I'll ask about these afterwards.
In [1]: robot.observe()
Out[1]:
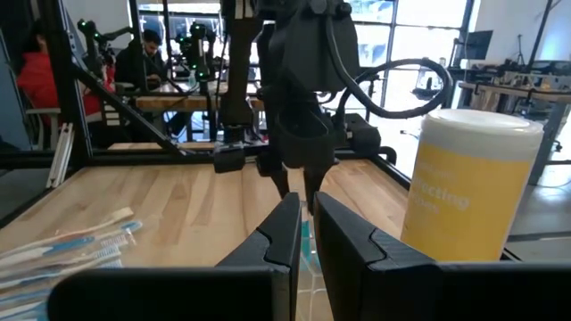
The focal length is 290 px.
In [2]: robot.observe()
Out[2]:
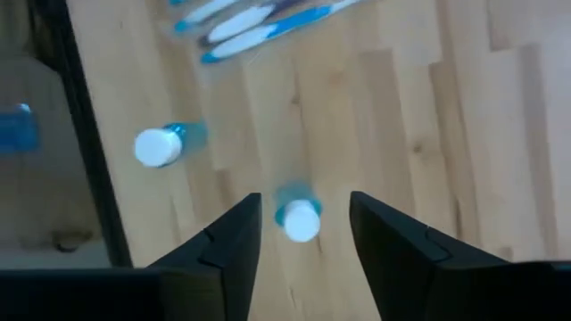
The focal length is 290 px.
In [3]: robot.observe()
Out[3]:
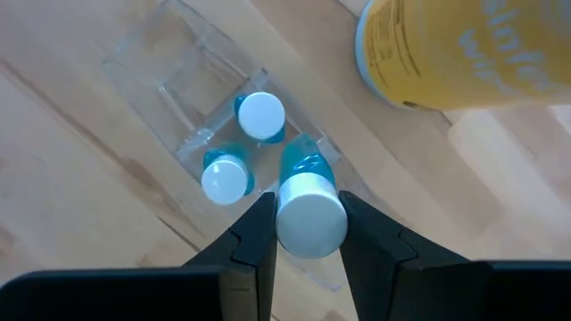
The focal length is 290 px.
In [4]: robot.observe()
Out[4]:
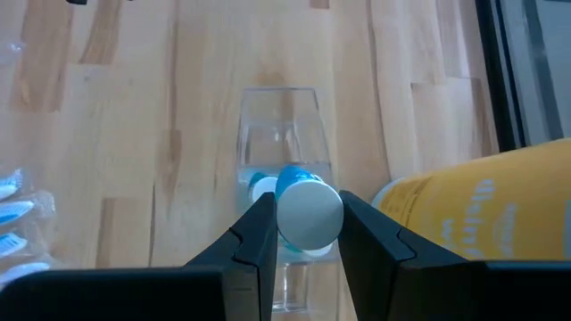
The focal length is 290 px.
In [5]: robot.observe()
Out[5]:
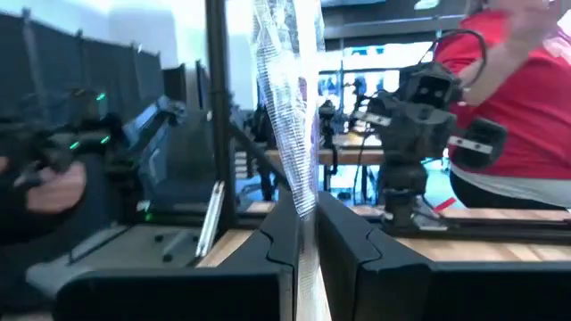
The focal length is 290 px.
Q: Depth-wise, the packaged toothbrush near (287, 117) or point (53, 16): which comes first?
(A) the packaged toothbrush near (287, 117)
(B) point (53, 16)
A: A
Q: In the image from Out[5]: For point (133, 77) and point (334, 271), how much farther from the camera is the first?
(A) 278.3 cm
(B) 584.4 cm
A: A
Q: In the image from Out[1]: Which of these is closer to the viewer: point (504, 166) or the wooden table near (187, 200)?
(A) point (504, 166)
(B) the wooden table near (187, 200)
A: A
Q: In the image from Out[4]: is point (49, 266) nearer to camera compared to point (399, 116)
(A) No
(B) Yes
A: B
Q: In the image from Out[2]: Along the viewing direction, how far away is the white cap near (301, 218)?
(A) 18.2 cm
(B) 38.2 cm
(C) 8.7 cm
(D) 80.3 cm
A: A
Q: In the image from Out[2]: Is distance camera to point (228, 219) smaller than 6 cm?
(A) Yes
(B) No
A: B
